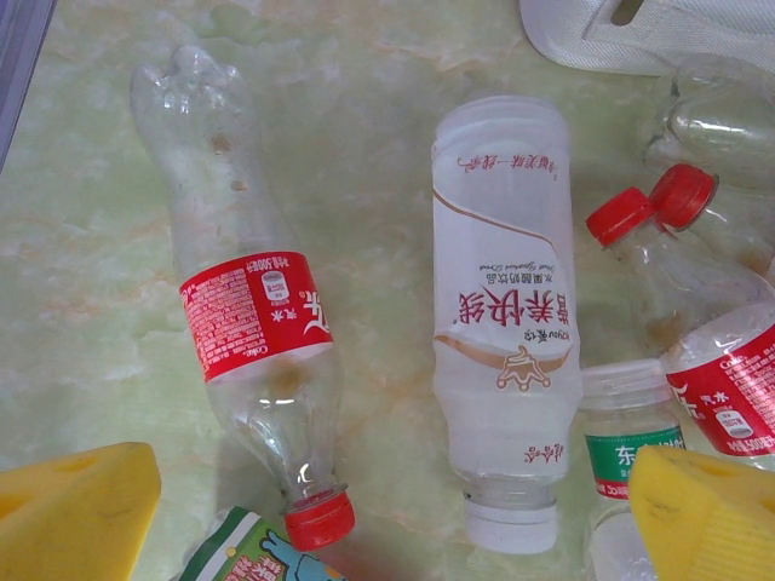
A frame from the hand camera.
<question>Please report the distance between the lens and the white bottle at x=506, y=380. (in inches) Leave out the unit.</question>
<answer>7.5</answer>
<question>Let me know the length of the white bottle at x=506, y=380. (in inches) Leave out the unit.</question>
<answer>7.7</answer>
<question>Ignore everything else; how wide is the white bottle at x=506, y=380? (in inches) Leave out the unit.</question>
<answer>2.3</answer>
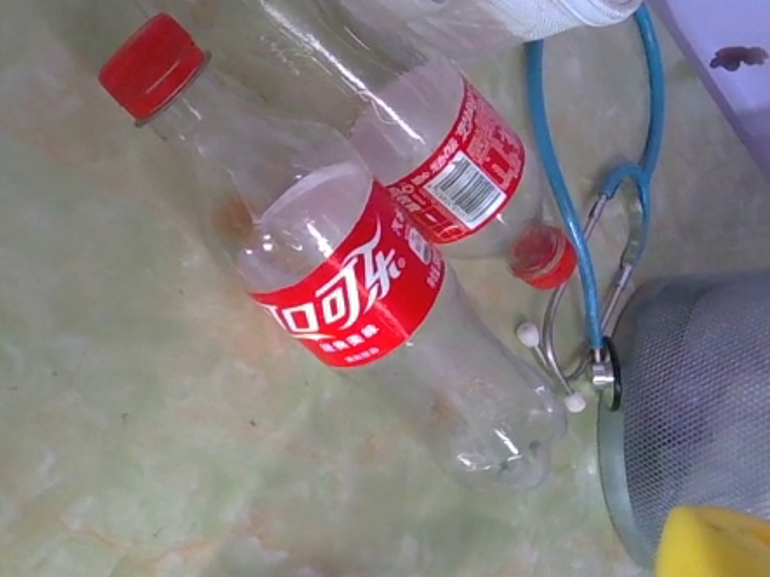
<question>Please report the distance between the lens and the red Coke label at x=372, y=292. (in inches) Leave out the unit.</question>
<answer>9.0</answer>
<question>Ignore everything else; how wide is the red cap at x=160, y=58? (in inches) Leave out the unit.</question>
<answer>1.1</answer>
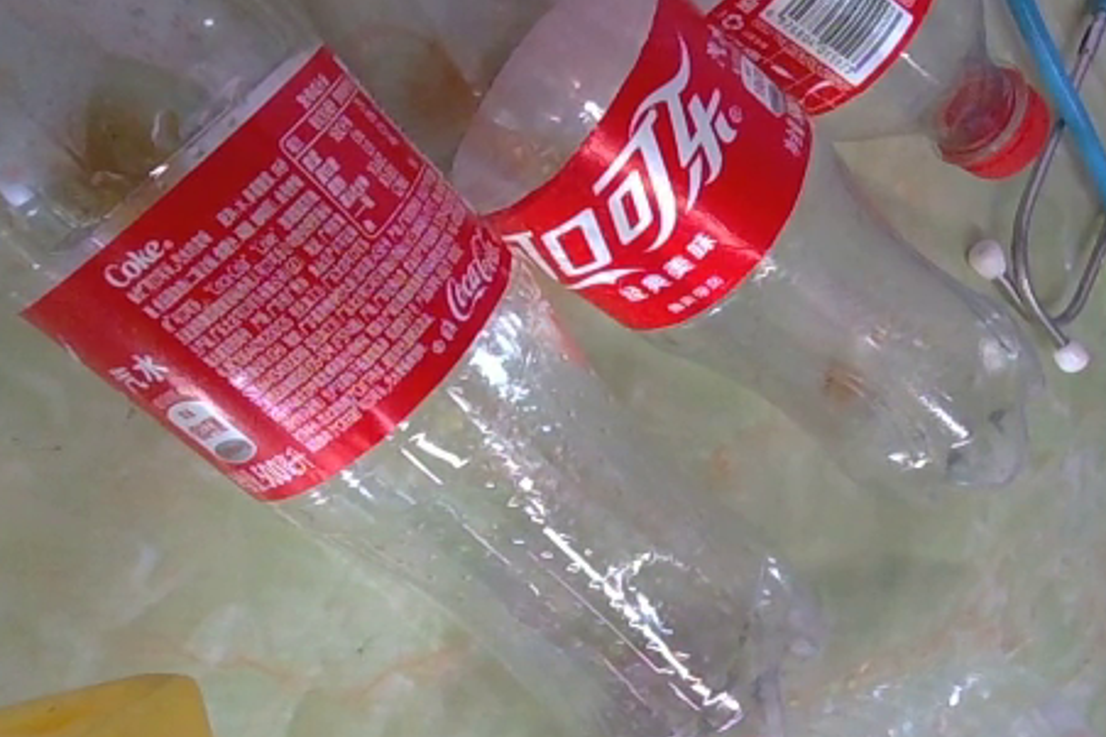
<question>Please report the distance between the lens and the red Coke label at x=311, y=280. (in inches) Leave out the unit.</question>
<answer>5.3</answer>
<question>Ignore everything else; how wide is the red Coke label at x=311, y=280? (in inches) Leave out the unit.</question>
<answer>2.2</answer>
